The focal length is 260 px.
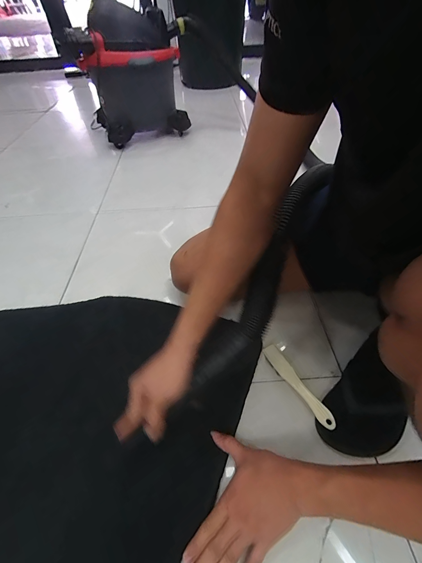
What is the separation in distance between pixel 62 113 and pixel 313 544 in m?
2.323

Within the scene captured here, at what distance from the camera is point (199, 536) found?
34.1cm

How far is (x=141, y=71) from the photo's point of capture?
1.155 meters

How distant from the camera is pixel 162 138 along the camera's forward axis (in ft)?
4.220

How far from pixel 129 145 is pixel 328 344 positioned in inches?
47.95

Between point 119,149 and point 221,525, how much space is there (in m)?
1.356

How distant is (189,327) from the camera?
380mm

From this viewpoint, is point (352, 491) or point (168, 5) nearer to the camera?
point (352, 491)

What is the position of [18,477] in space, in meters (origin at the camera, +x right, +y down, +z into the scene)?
(-0.282, 0.286, 0.384)

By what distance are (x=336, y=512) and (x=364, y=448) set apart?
0.502ft

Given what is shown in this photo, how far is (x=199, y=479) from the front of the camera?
397 millimetres

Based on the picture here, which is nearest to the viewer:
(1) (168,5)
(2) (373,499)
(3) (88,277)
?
(2) (373,499)

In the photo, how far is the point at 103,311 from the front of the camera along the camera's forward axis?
59.8 cm

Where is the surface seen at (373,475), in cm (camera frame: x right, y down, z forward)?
(18.0, 21.4, 29.1)

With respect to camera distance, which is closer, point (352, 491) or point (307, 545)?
point (352, 491)

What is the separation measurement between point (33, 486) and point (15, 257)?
631 millimetres

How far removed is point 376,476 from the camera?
0.288m

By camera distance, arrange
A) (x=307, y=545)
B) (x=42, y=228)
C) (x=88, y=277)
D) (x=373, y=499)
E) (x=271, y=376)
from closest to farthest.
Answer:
1. (x=373, y=499)
2. (x=307, y=545)
3. (x=271, y=376)
4. (x=88, y=277)
5. (x=42, y=228)

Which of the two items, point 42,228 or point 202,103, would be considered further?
point 202,103

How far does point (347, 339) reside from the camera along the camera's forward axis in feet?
1.771

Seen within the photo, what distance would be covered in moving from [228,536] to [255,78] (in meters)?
2.736

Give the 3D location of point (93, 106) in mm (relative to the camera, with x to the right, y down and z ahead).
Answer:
(-899, -1343, 2015)

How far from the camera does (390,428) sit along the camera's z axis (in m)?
0.411
